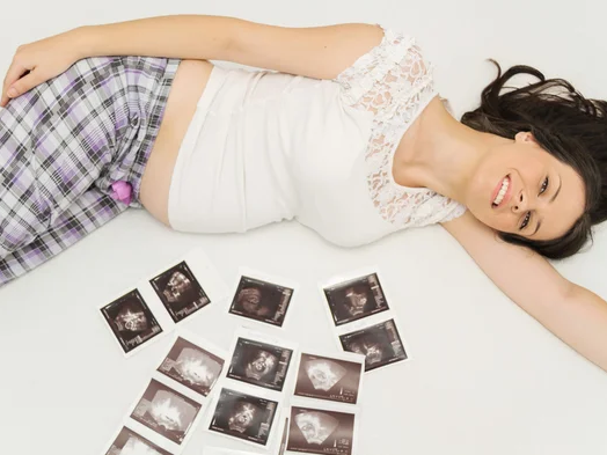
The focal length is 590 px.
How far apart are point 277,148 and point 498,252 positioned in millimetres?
610

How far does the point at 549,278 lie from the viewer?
1.43 metres

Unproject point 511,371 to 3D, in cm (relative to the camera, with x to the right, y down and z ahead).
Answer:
(51, 35, 146)

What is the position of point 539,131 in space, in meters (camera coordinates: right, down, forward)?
(0.53, -0.22, 1.33)

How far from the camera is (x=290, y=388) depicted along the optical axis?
4.69 feet

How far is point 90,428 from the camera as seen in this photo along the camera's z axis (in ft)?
4.48

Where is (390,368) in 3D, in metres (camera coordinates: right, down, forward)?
(0.21, 0.35, 1.45)

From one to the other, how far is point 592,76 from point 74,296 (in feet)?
5.05

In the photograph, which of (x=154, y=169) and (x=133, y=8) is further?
(x=133, y=8)

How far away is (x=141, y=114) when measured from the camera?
53.9 inches

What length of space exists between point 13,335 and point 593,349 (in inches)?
54.6

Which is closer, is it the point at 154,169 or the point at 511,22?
the point at 154,169

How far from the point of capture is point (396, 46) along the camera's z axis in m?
1.28

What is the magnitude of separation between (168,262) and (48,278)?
0.30 metres

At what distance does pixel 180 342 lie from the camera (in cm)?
144

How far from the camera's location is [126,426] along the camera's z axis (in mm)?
1369

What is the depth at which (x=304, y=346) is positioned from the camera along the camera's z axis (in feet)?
4.79

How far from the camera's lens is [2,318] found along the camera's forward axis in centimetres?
144

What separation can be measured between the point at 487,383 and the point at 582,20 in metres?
1.11

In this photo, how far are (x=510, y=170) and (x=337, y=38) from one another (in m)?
0.47
